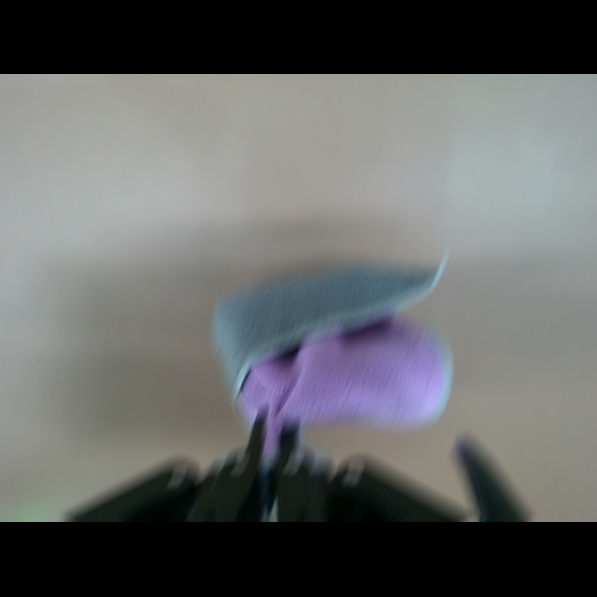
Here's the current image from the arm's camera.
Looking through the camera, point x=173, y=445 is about 19.7 inches away.
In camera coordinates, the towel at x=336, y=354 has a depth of 6.2 inches.
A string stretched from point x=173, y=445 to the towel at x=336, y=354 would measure 17.0 inches.
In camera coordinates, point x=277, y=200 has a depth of 15.2 inches.
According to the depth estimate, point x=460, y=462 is 4.9 inches from the camera.
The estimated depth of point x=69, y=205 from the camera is 17.6 inches.
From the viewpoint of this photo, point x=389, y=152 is 13.7 inches away.
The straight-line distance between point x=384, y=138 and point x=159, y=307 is 12.8 inches.
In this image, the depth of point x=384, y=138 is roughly 13.7 inches.
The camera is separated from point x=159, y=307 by 17.8 inches.
